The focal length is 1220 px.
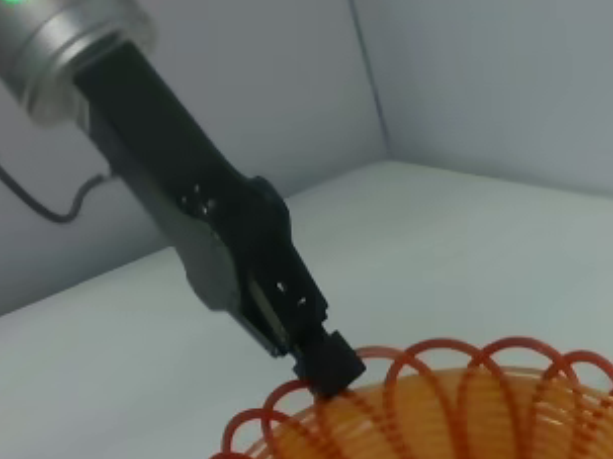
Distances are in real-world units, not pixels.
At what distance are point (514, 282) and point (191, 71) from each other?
0.393 m

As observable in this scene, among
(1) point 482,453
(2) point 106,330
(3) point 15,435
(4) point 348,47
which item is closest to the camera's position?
(1) point 482,453

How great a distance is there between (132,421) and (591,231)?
0.288m

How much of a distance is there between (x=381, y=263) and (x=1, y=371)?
25.2 cm

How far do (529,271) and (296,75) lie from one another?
15.04 inches

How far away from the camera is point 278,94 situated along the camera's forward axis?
1.003 meters

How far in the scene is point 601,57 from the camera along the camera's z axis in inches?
28.70

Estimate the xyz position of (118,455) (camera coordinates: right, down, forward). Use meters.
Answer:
(-0.093, 0.112, 0.605)

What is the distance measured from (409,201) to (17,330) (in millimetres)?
293

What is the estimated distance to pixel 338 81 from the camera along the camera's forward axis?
3.362 feet

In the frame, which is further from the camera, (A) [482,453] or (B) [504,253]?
(B) [504,253]

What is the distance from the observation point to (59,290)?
0.960m

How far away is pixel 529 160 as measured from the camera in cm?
84.0

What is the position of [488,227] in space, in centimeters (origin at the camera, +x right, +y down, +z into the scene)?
(11.7, -0.1, 78.1)

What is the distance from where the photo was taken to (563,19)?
2.462 feet

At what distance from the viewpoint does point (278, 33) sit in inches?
39.25

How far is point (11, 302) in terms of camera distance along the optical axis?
3.102 feet

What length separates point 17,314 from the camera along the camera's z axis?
35.50 inches

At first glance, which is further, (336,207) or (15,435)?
(336,207)

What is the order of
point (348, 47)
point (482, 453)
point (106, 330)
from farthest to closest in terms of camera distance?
1. point (348, 47)
2. point (106, 330)
3. point (482, 453)

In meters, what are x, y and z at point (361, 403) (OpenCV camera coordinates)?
(0.020, 0.065, 0.451)

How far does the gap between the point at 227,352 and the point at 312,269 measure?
0.121 metres

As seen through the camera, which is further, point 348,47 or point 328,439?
point 348,47
